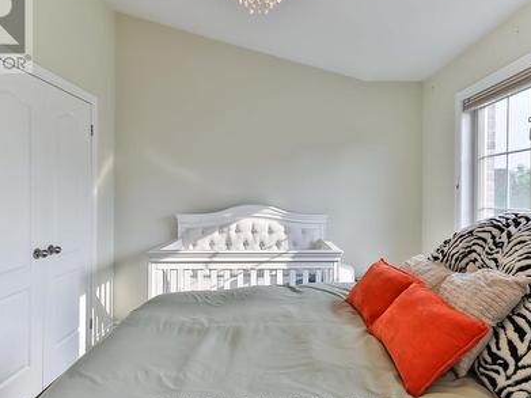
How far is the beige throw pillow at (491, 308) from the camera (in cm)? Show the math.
Opposite edges: (525, 277), (454, 373)
Actual size ≈ 35.4 cm
Size in the image = √((525 - 454)² + (373 - 277)²) = 119 px
Focal length ≈ 360 px
Distance = focal length · actual size / size in the image = 360 · 35.4 / 119 = 107.1 cm
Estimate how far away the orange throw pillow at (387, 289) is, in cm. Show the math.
Opposite edges: (365, 325), (417, 278)
Actual size ≈ 29.9 cm
Size in the image = √((417 - 365)² + (325 - 278)²) = 70 px
Distance = focal length · actual size / size in the image = 360 · 29.9 / 70 = 153.8 cm
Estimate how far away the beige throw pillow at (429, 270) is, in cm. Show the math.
Opposite edges: (404, 261), (440, 285)
Actual size ≈ 18.2 cm
Size in the image = √((440 - 404)² + (285 - 261)²) = 43 px
Distance = focal length · actual size / size in the image = 360 · 18.2 / 43 = 152.4 cm
